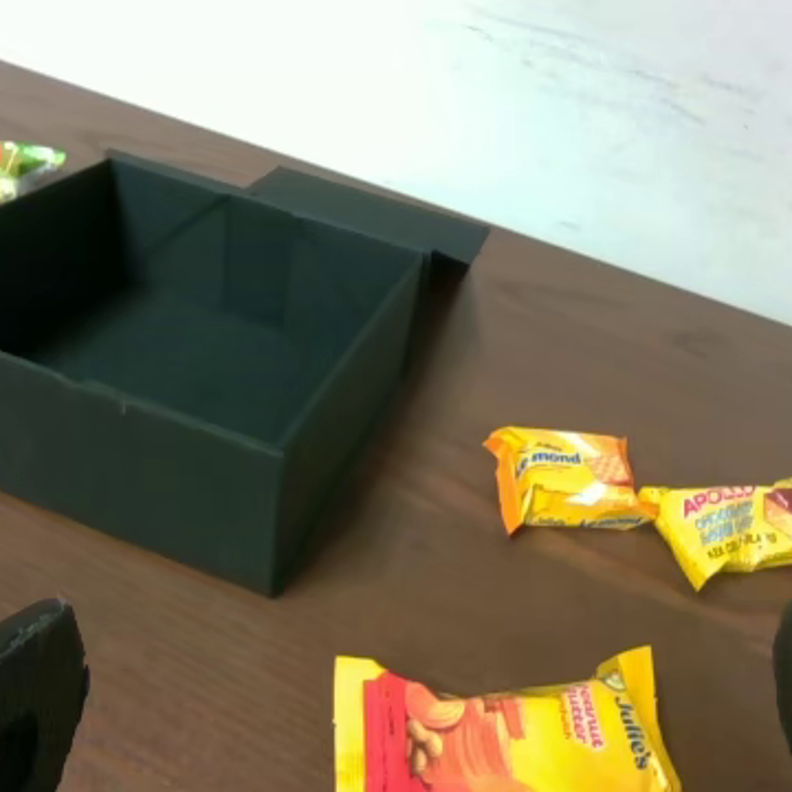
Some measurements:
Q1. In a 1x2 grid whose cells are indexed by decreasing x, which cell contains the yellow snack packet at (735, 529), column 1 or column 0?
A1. column 0

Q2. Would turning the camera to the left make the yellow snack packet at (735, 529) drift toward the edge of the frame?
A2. yes

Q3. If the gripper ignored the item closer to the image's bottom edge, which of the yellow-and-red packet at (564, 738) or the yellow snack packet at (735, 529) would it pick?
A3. the yellow snack packet

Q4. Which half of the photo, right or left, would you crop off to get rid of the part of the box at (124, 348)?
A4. left

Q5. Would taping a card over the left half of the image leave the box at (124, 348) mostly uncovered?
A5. no

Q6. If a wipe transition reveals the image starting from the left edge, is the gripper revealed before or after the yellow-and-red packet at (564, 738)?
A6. before

